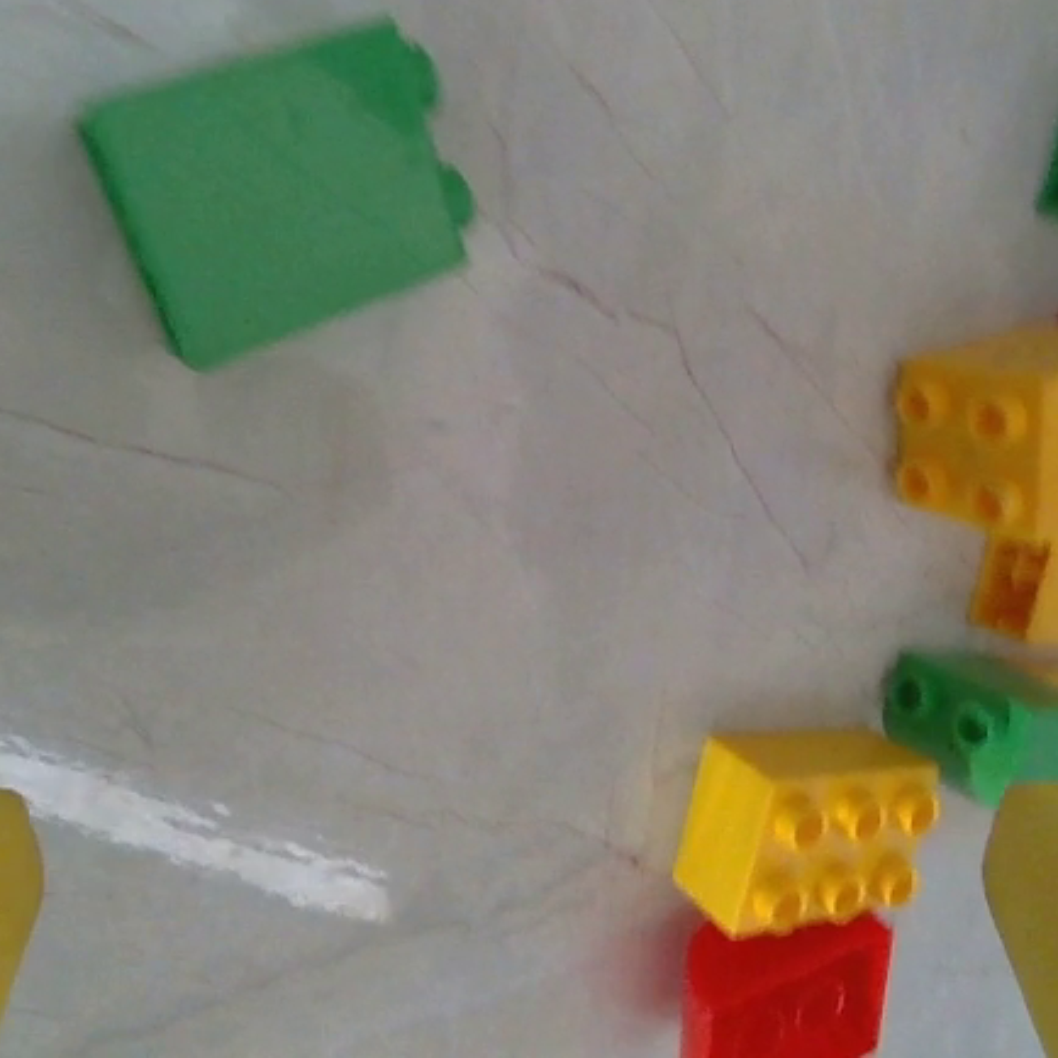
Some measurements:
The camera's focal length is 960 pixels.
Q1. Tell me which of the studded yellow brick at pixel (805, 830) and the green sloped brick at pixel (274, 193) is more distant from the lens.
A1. studded yellow brick

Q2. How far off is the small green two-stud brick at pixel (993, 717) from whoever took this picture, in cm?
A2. 18.5

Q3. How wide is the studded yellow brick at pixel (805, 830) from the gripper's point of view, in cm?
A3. 3.6

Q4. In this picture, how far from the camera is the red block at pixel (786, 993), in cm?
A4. 18.1

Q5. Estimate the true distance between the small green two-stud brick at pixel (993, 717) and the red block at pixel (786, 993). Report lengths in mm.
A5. 66

